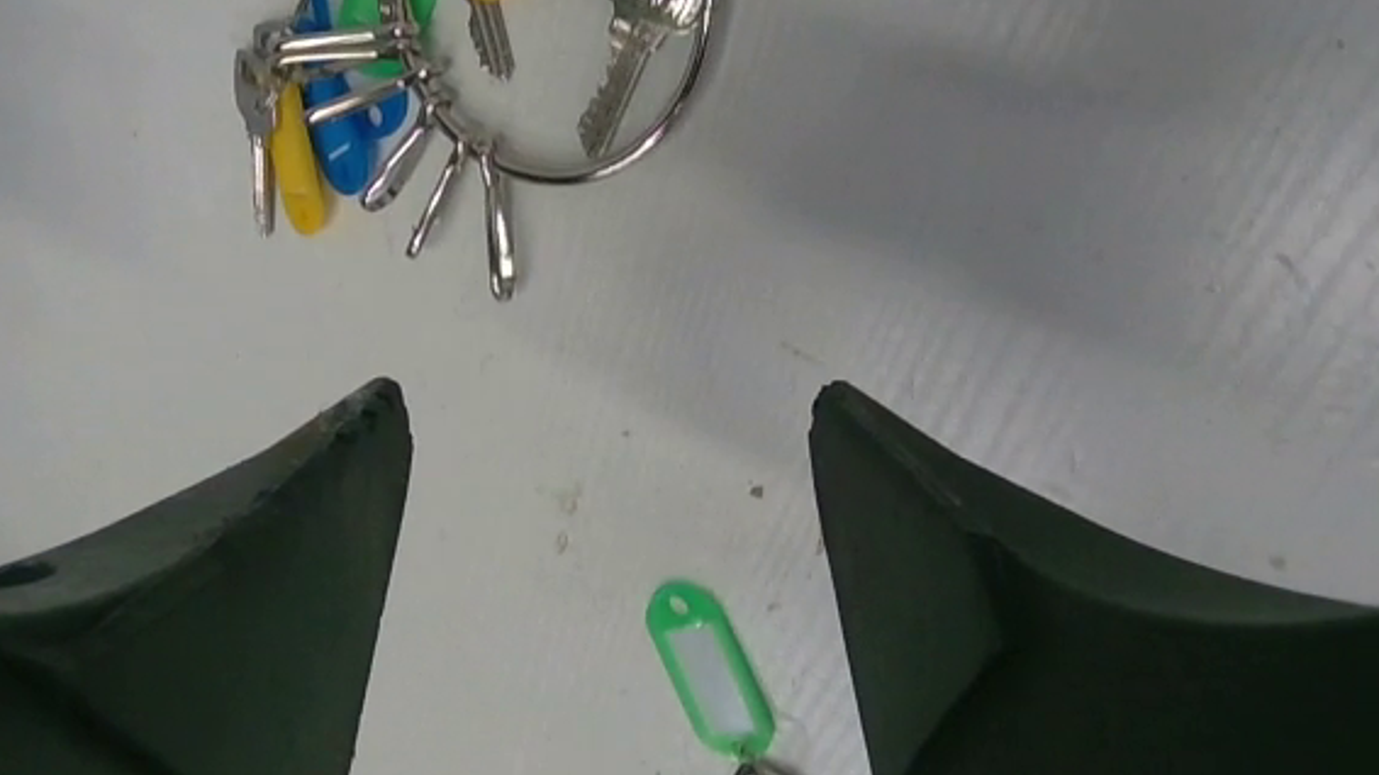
Question: What is the Euclidean distance between the green tag near (690, 629) and the green key near (359, 8)?
Answer: 17.6 cm

Question: What's the distance from my viewpoint to the green tag near (690, 629)?
Answer: 23.8 cm

Question: how long the green tag near (690, 629) in real life
Answer: 4.9 cm

